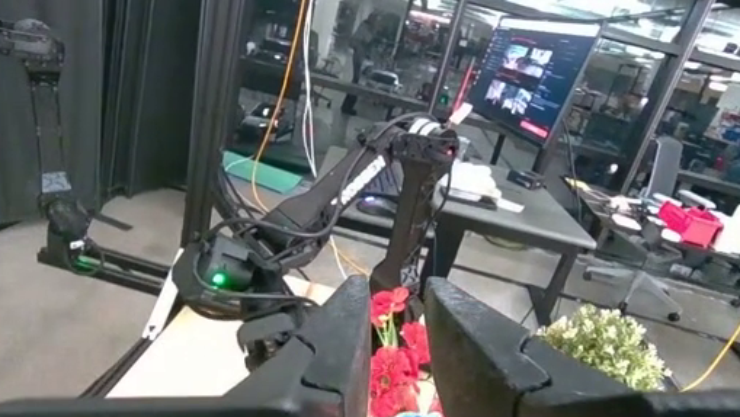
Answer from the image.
So which is further, the spot at <329, 76> or the spot at <489, 169>?
Answer:
the spot at <329, 76>
In this picture, how far from the camera is the spot at <183, 125> in feet? Roughly is fine. Write numbers in words.
Answer:
ten feet
How far is the spot at <22, 225> from where the picture was taken in feet? Roughly is fine. Write numbers in words.
Answer:
eight feet
Is the spot at <76, 378> at a shallower depth than the spot at <141, 148>?
Answer:
yes
How far from the camera would you say the spot at <188, 54> is in feet? Roughly is fine. Write numbers in words.
Answer:
nine feet
Roughly how far is the spot at <188, 54> from the spot at <76, 378> in the actual scene in feet? Roughly is fine. Write numbers in words.
Answer:
six feet
Tell me how far it is between the spot at <22, 225> and the spot at <183, 125>. Use feet. Roughly is fine. Write numbers in words.
Answer:
three feet
